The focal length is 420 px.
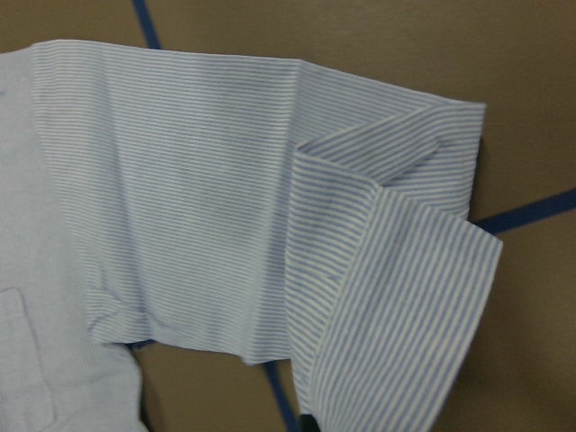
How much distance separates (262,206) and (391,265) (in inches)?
4.12

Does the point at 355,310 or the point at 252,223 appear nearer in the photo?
the point at 355,310

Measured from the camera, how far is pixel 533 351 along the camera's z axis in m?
0.22

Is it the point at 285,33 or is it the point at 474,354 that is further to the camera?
the point at 285,33

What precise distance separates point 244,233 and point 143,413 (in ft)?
0.50

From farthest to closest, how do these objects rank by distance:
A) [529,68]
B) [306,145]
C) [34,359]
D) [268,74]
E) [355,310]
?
1. [34,359]
2. [268,74]
3. [529,68]
4. [306,145]
5. [355,310]

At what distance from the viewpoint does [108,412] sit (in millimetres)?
302

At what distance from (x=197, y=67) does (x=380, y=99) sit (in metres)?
0.12

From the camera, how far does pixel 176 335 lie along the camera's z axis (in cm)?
28.1

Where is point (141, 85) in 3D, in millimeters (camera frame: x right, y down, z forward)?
(-100, -88, 283)

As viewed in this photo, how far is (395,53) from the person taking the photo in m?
0.24

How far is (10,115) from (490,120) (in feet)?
1.10

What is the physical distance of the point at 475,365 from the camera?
0.23 meters

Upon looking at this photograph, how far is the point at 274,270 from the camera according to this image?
0.841 ft

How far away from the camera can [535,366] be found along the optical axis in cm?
22.2

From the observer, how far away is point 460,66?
228 millimetres

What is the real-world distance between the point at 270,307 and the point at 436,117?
0.476 feet

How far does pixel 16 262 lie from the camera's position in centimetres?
32.1

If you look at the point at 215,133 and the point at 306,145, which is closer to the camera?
the point at 306,145

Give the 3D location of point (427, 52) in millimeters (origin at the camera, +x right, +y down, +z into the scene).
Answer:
(78, -91, 233)

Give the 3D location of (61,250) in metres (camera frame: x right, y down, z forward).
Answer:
(-0.166, 0.026, 0.303)

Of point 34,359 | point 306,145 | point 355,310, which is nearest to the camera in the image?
point 355,310
